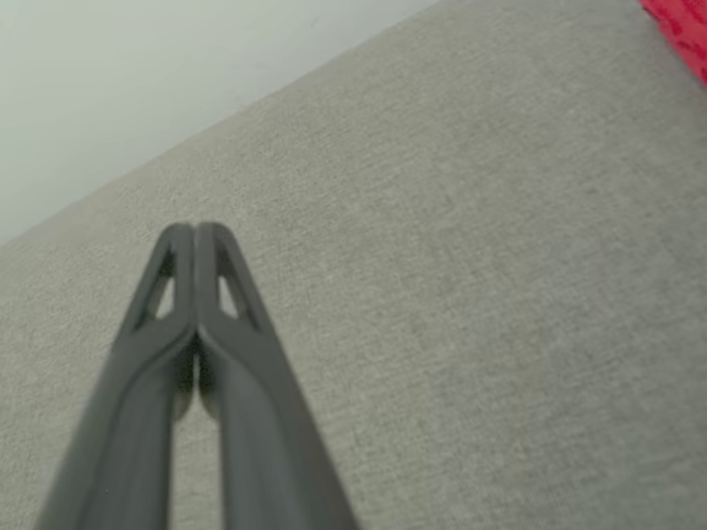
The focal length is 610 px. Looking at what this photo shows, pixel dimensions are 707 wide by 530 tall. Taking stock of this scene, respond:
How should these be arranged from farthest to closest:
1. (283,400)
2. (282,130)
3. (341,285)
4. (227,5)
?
(227,5), (282,130), (341,285), (283,400)

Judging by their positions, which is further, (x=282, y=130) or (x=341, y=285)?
(x=282, y=130)

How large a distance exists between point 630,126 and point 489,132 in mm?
55

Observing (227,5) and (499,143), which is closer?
(499,143)

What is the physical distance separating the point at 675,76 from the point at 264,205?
190mm

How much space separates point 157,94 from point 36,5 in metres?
0.154

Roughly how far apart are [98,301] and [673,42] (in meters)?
0.304

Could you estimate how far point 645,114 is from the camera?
0.264m

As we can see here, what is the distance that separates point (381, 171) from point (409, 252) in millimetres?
61

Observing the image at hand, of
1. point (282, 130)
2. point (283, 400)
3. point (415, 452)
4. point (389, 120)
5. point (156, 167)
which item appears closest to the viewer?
point (283, 400)

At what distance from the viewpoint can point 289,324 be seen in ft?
0.855

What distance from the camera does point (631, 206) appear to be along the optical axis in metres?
0.238

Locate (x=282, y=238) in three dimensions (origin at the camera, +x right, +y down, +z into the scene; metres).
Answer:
(-0.035, -0.014, 0.302)

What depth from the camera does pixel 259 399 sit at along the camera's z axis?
69 mm

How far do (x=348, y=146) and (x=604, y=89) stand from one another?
4.72 inches

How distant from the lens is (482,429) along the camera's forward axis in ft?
0.672

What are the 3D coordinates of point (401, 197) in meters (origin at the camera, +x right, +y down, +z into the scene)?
(0.021, -0.031, 0.287)

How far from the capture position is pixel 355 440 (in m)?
0.217

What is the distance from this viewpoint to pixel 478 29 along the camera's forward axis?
37.1 cm

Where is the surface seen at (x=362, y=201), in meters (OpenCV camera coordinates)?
(0.003, -0.031, 0.297)

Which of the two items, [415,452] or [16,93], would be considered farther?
[16,93]

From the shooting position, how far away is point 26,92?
58.4 centimetres

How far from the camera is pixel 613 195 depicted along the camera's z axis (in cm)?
24.4
